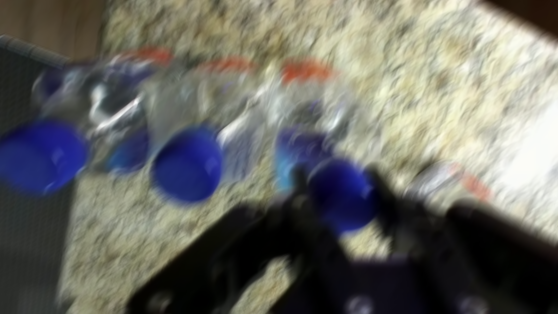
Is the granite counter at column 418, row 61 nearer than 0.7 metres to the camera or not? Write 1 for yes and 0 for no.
1

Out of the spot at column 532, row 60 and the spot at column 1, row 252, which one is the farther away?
the spot at column 1, row 252

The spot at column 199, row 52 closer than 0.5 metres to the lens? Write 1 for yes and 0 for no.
1

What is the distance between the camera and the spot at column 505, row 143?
0.330 metres

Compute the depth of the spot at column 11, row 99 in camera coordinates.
1.172 metres

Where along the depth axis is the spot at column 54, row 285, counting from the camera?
1.528 metres

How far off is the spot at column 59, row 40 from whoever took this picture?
1.093 metres

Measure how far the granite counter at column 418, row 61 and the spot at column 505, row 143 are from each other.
0.133 metres

